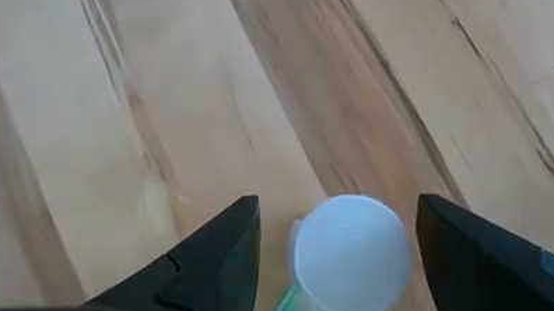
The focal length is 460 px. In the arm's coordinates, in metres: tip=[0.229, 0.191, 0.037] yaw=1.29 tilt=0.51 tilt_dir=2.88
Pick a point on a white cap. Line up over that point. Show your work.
White cap: at (351, 259)
Where the gripper would land: (344, 213)
Offset right in the image ≈ 0.001 m
Offset up in the image ≈ -0.010 m
Image right, in the arm's axes = (cos(yaw), sin(yaw)) = (cos(1.29), sin(1.29)) = (0.277, 0.961)
Image up, in the arm's axes = (-sin(yaw), cos(yaw)) = (-0.961, 0.277)
Move = offset right × image right + offset up × image up = 0.001 × (0.277, 0.961) + (-0.010) × (-0.961, 0.277) = (0.010, -0.002) m
New position = tip + move = (0.229, 0.191) + (0.010, -0.002) = (0.239, 0.189) m
Length of the move = √(0.010² + (-0.002)²) = 0.010 m
Lined up to begin with (within 0.02 m)? 0.010 < 0.02, so yes
